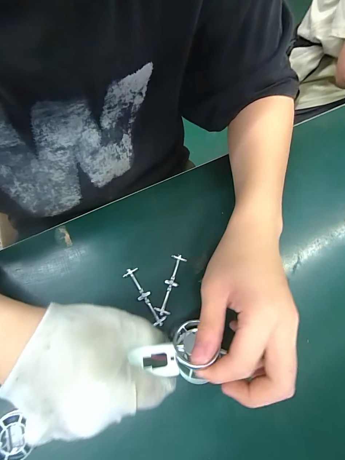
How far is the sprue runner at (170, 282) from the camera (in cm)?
27.4
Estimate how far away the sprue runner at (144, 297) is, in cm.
26.8
